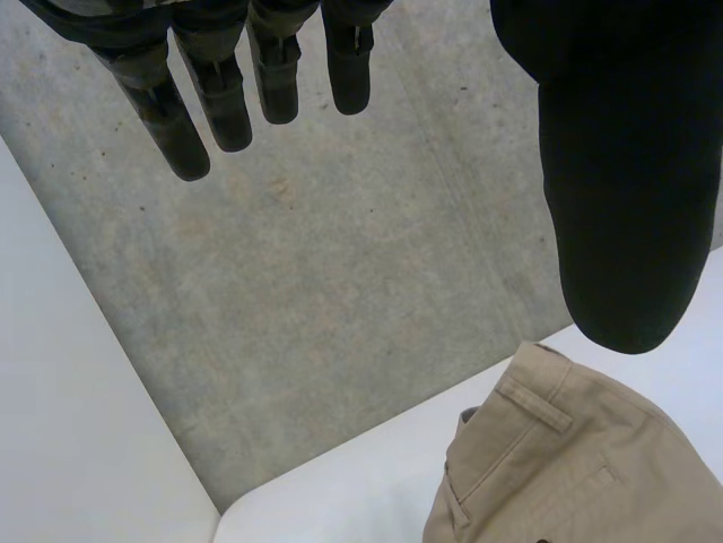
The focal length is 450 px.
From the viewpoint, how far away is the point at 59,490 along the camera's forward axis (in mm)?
433

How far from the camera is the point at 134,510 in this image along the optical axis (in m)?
0.514

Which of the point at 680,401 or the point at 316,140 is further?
the point at 316,140

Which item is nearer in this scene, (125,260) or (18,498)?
(18,498)

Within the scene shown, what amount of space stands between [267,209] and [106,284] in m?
0.264

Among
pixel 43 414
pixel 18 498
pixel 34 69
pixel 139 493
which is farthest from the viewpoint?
pixel 34 69

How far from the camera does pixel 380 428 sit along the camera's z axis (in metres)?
0.709

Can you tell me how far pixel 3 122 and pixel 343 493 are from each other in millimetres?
701

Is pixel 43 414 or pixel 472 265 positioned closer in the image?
pixel 43 414

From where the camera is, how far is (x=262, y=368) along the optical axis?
0.696m

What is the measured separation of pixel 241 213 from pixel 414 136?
0.951 ft

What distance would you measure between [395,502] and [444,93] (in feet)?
1.904

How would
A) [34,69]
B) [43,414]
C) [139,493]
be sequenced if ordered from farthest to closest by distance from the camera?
[34,69], [139,493], [43,414]

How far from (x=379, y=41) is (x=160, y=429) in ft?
2.197

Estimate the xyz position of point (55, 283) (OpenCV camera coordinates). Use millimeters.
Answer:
(-411, 11, 589)

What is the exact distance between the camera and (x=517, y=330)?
2.421 ft

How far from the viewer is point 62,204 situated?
0.642 m

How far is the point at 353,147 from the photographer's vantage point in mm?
677

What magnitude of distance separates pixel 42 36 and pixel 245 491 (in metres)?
0.737

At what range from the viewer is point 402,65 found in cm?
67.3

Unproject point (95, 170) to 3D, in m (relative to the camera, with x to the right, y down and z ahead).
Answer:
(-0.390, -0.153, 0.642)

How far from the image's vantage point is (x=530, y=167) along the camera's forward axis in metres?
0.712

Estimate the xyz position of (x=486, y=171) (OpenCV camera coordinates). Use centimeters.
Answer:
(19.7, -16.5, 70.4)
